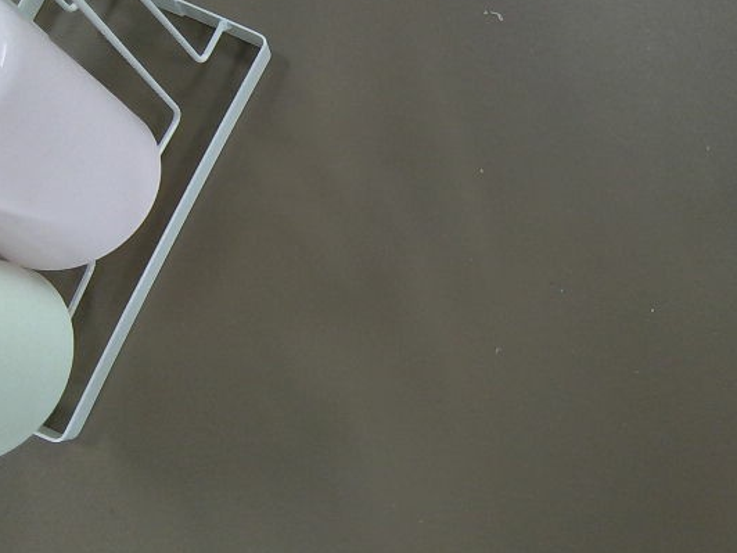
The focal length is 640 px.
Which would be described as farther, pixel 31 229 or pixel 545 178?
pixel 545 178

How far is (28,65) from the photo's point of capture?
7.49 inches

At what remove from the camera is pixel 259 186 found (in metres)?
0.341

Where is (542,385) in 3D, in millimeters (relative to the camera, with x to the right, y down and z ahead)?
(88, 55, 323)

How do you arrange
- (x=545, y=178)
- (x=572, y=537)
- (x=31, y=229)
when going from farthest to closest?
(x=545, y=178), (x=572, y=537), (x=31, y=229)

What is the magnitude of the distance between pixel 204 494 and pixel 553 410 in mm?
175

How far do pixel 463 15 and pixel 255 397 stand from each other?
235mm

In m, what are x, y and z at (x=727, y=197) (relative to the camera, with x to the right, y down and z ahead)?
(0.193, -0.042, 0.337)

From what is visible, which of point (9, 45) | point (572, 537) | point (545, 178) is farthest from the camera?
point (545, 178)

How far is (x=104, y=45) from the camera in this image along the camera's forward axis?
13.86 inches

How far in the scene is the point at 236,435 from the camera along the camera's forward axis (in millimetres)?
321

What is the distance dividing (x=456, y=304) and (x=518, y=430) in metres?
0.070

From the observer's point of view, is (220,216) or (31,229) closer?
(31,229)

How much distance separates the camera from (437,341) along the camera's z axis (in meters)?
0.327

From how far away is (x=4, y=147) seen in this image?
19.2cm

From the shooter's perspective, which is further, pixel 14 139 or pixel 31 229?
pixel 31 229

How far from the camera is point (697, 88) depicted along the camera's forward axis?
1.140 feet

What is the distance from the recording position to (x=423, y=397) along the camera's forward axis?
32.2cm

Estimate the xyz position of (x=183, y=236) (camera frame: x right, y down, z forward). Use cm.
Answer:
(-9.5, -2.1, 33.7)

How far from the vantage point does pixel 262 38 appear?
34.2 centimetres

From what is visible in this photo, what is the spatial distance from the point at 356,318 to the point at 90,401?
0.135 metres

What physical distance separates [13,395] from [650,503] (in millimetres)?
283

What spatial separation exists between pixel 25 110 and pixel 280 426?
0.614 feet
